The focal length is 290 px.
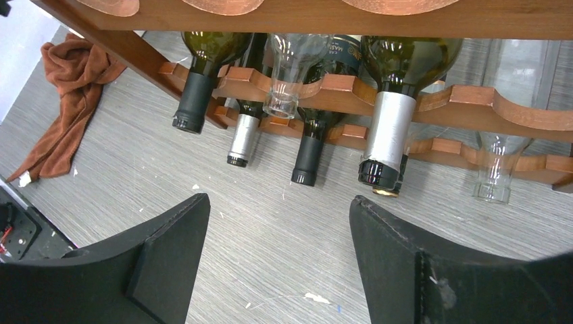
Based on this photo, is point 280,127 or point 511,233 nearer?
point 511,233

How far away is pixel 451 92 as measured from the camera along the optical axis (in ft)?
0.67

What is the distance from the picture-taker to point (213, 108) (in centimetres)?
40.9

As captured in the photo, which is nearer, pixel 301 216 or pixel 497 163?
pixel 497 163

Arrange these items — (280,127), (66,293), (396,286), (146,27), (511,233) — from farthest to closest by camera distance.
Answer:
(280,127)
(511,233)
(146,27)
(396,286)
(66,293)

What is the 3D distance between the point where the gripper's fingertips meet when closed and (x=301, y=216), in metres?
0.23

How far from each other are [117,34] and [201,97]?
9.1 centimetres

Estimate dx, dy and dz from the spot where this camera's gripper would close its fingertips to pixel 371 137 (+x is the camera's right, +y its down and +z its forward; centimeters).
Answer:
(6.8, -3.9, 6.6)

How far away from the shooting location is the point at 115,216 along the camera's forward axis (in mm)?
484

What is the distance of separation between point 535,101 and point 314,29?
8.86 inches

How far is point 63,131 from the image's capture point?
562 mm

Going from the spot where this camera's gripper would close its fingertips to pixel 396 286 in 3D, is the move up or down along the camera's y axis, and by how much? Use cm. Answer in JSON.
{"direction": "down", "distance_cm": 1.9}

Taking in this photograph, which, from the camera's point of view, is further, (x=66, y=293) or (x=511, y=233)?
(x=511, y=233)

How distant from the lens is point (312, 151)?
0.35 m

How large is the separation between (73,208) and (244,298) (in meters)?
0.38

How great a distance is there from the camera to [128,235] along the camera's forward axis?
0.09 metres

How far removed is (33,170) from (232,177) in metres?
0.44

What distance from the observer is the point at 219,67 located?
0.961 feet

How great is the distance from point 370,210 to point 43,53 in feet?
2.31

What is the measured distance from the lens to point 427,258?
7.0cm

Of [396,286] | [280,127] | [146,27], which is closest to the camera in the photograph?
[396,286]

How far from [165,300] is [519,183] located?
0.35 m

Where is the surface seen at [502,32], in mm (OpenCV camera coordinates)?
(98, -59, 129)

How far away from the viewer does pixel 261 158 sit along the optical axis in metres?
0.42

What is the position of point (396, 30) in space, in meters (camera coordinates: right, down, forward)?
(0.057, -0.068, 0.146)

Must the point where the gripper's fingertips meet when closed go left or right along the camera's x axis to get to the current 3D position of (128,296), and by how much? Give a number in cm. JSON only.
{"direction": "left", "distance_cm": 3.7}

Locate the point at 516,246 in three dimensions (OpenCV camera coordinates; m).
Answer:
(0.234, 0.081, 0.289)
